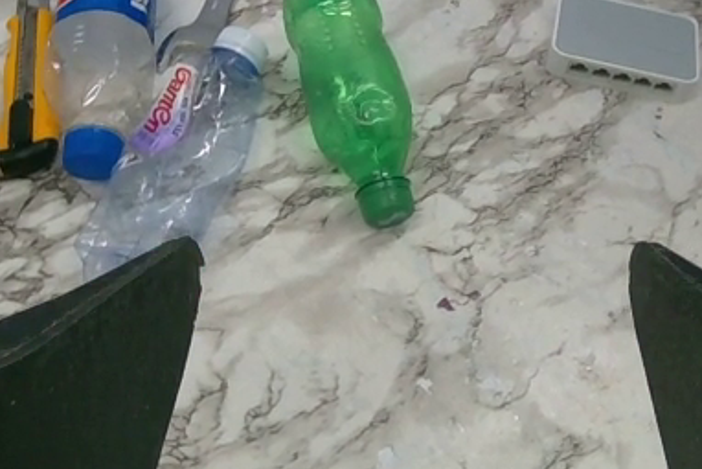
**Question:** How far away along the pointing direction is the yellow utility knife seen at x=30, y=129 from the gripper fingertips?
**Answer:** 20.0 centimetres

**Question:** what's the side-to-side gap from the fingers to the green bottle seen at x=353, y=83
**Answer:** 4.6 centimetres left

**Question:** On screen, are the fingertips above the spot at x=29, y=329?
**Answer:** yep

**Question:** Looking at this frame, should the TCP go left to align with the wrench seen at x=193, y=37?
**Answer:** yep

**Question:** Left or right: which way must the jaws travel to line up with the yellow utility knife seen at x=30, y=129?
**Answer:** left

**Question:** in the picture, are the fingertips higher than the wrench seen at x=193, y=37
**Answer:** nope

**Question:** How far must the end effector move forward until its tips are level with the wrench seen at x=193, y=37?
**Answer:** 29.4 centimetres

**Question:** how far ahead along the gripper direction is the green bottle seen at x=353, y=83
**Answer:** 22.1 centimetres

